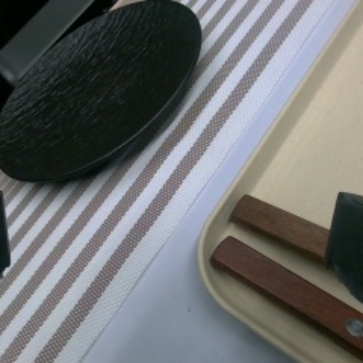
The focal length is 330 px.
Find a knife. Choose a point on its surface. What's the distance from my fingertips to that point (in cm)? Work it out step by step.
Where the fingertips would meet: pixel (165, 203), depth ≈ 11.4 cm
Knife: pixel (301, 295), depth ≈ 13.0 cm
Ahead = object depth - fingertip depth = 13.0 - 11.4 = 1.6 cm
Right of the fingertips ≈ 5.6 cm
Down from the fingertips ≈ 3.8 cm
Straight-line distance = sqrt(ahead^2 + right^2 + down^2) = sqrt(1.6^2 + 5.6^2 + 3.8^2) = 7.0 cm
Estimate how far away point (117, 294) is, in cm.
18.4
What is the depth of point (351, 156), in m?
0.164
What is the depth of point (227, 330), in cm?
14.8
